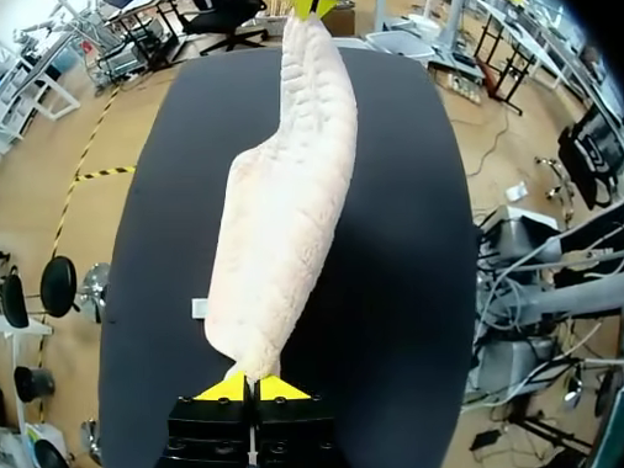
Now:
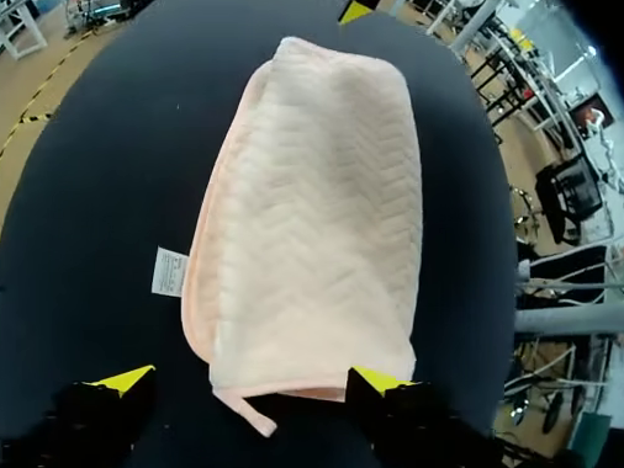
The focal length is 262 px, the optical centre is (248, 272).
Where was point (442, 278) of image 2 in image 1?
[377, 291]
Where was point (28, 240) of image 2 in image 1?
[129, 294]
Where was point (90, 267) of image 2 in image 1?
[168, 307]
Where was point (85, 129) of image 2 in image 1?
[149, 227]
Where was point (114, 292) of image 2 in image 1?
[182, 318]
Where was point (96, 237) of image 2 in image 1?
[169, 291]
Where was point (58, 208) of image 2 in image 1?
[144, 276]
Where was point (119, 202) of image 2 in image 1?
[178, 271]
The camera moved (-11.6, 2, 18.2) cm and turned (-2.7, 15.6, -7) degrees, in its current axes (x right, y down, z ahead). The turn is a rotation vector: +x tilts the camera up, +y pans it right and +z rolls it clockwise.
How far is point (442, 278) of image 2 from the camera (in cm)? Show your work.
Match in image 1: (377, 291)
Lens distortion: too large to triangulate
Depth ~ 21.9 cm
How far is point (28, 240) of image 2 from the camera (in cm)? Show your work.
Match in image 1: (129, 294)
Lens distortion: too large to triangulate
Depth ~ 19.7 cm
